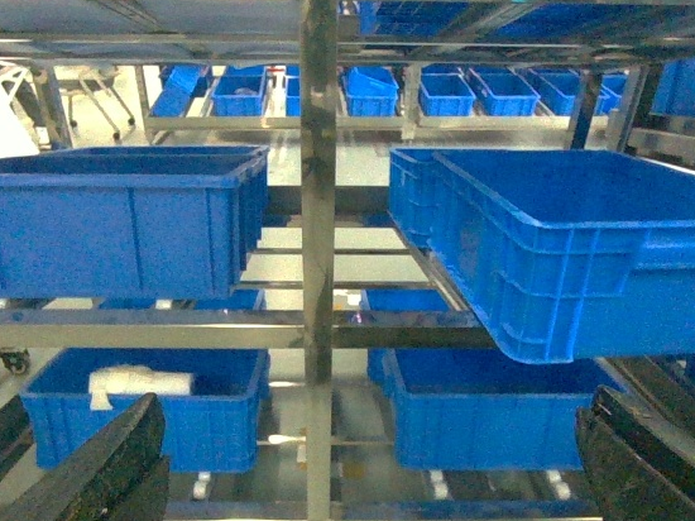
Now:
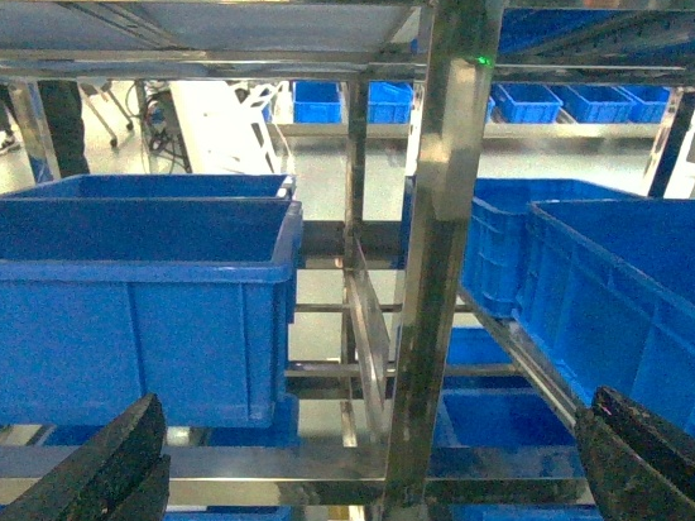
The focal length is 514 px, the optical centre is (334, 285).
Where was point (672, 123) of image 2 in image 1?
[583, 101]
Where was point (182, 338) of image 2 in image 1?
[166, 230]
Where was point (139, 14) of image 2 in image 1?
[135, 6]
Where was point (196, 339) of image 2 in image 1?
[175, 231]
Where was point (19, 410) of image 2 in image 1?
[52, 286]
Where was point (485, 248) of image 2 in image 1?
[411, 193]
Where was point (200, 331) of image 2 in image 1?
[178, 225]
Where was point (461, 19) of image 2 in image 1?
[314, 6]
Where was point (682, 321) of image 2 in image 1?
[492, 205]
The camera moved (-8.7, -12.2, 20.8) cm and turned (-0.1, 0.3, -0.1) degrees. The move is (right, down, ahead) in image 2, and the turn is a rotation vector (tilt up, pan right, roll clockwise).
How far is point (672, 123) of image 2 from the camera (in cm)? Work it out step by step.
Same point in image 1: (583, 101)
Lens distortion: small
Without the rotation = (583, 101) rotated by (0.1, -0.3, 0.1) degrees = (580, 101)
Parallax in x = 580 − 672 = -92 px
Pixels from centre = 580 − 334 = 246 px
Depth = (focal length × move right − pixels from centre × move ahead) / parallax = (514 × (-8.7) − 246 × 20.8) / (-92) = (-4471.8 − 5116.8) / (-92) = -9588.6 / (-92) = 104.2 cm
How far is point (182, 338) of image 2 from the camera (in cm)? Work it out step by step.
Same point in image 1: (166, 230)
Lens distortion: small
Without the rotation = (166, 230) rotated by (0.1, -0.3, 0.1) degrees = (163, 229)
Parallax in y = 229 − 338 = -109 px
Pixels from centre = 229 − 285 = -56 px
Depth = (focal length × move down − pixels from centre × move ahead) / parallax = (514 × (-12.2) − (-56) × 20.8) / (-109) = (-6270.8 − (-1164.8)) / (-109) = -5106 / (-109) = 46.8 cm
